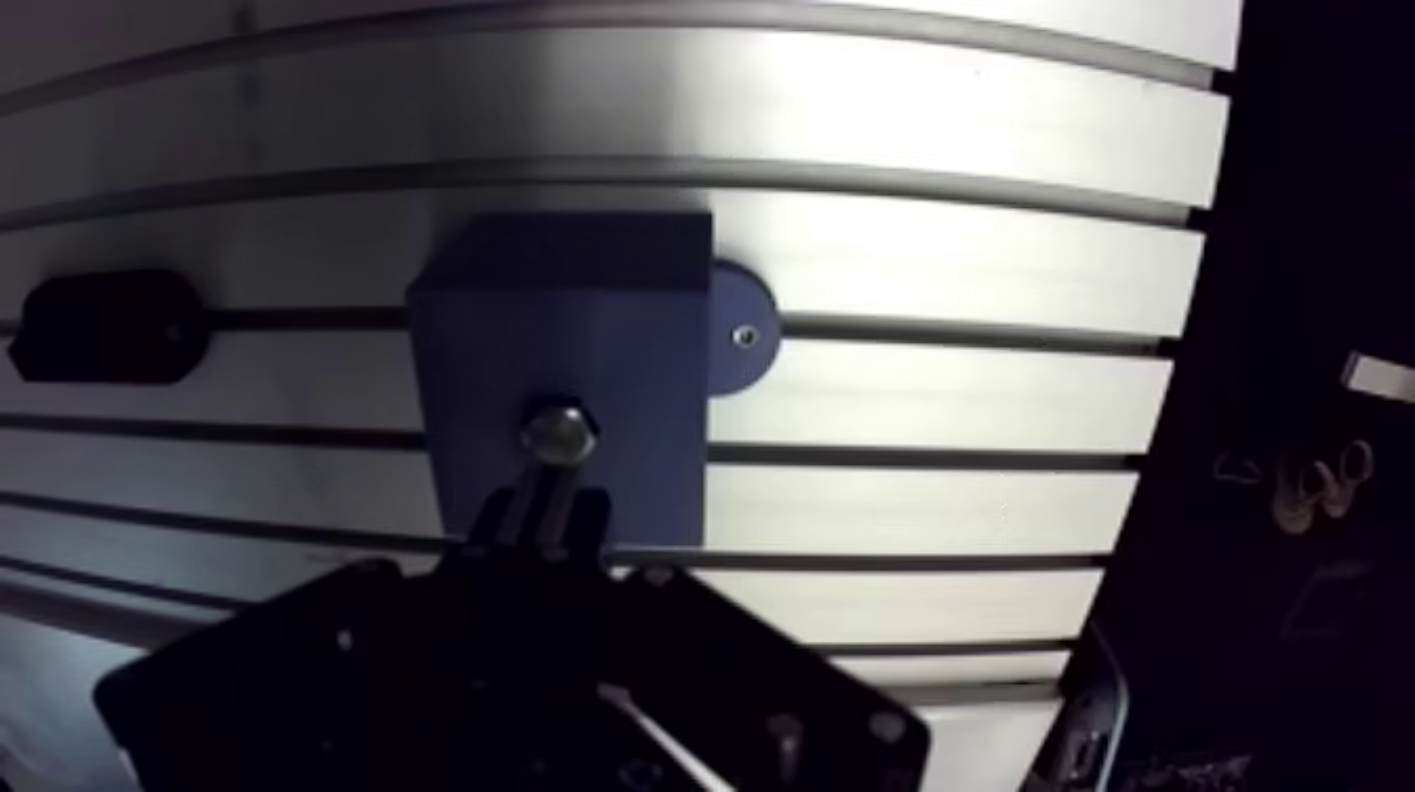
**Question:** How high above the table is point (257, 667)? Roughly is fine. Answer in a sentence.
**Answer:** Its height is 17 centimetres.

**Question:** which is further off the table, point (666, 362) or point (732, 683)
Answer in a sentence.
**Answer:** It's point (732, 683).

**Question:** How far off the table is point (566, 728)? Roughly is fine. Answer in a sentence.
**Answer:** It's 18 centimetres up.

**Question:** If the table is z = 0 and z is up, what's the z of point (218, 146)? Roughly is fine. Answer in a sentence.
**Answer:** Its height is 0 centimetres.

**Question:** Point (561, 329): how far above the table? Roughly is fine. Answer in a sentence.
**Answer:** Its height is 7 centimetres.

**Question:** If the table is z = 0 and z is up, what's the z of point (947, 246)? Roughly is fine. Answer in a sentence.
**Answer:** Its height is 0 centimetres.

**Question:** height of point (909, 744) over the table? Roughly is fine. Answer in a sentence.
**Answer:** Its height is 18 centimetres.

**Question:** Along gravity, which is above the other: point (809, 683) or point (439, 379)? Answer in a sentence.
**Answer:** Point (809, 683) is higher.

